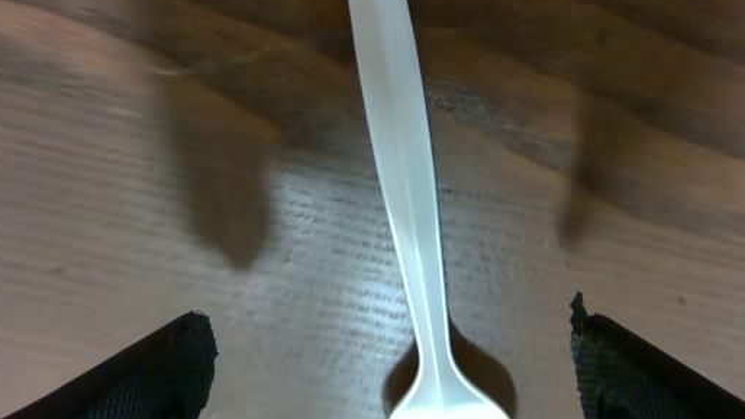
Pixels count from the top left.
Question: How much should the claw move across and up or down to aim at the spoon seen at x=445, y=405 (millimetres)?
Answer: right: 17 mm; down: 42 mm

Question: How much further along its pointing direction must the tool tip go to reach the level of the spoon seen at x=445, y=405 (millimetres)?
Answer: about 17 mm

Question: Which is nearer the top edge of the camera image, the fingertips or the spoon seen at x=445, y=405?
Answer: the fingertips

